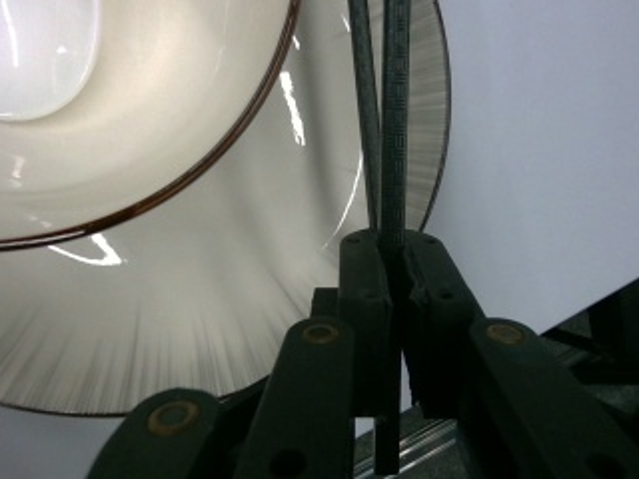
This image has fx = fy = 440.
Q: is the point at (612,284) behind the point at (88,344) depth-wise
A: Yes.
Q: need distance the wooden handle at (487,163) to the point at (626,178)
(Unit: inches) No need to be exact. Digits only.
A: Wooden handle not found.
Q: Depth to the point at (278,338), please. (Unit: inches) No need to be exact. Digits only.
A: 6
